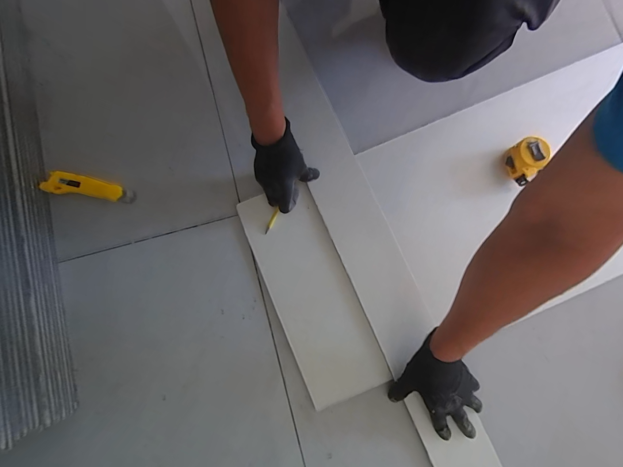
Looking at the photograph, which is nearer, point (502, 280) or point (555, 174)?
point (555, 174)

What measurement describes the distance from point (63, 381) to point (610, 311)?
34.19 inches

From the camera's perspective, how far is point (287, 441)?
0.448m

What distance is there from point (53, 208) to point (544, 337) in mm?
837

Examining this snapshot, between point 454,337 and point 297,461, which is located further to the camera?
point 297,461

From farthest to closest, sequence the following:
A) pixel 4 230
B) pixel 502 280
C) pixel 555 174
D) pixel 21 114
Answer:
1. pixel 21 114
2. pixel 4 230
3. pixel 502 280
4. pixel 555 174

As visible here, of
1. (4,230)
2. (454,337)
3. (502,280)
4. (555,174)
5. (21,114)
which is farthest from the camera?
(21,114)

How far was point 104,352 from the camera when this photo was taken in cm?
46.6

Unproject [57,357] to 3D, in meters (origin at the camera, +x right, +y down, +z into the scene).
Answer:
(-0.388, 0.189, 0.438)

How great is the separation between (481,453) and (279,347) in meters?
0.345

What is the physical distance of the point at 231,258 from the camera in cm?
50.6

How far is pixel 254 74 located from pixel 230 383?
454 mm

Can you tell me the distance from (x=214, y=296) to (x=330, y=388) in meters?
0.245

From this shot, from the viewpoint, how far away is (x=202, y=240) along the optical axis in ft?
1.661

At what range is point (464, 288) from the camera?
0.351m

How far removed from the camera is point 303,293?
0.491 m

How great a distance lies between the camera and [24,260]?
0.426m

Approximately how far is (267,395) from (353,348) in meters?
0.158

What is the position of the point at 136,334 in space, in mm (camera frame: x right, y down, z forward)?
(-293, 169, 481)

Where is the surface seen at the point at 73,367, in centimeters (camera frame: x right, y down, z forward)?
(-37.5, 21.1, 45.2)

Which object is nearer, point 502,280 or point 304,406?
point 502,280

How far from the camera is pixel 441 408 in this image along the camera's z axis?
39.1 cm

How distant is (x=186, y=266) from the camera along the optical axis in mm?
498
